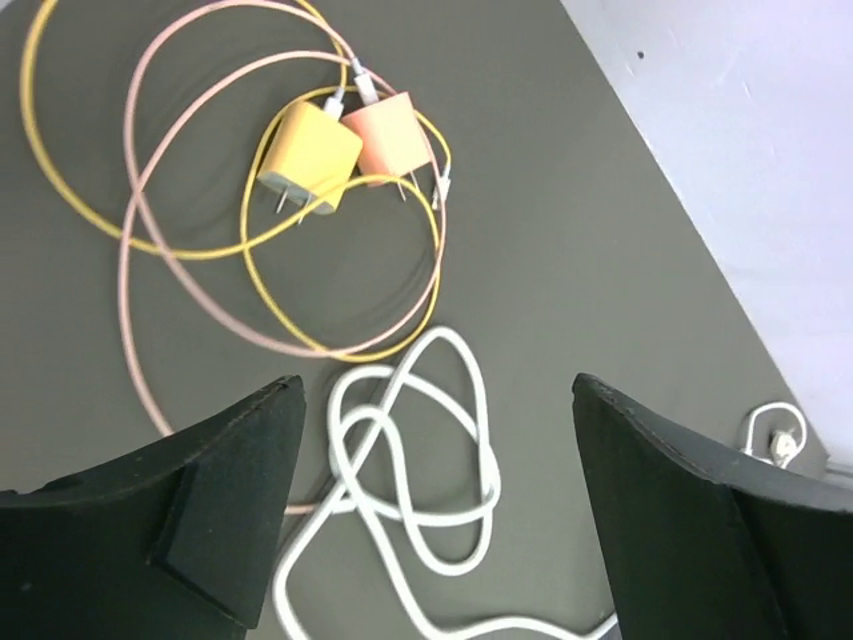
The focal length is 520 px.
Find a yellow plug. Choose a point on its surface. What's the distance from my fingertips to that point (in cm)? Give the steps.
Where the fingertips would meet: pixel (436, 388), depth ≈ 14.9 cm
Yellow plug: pixel (312, 154), depth ≈ 26.6 cm
Ahead = object depth − fingertip depth = 26.6 − 14.9 = 11.7 cm
Right of the fingertips ≈ -6.3 cm
Down from the fingertips ≈ -10.5 cm
Straight-line distance = √(ahead² + right² + down²) = √(11.7² + (-6.3)² + (-10.5)²) = 16.9 cm
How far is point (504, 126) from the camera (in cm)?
38.1
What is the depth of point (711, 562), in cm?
7.3
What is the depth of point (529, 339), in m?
0.406
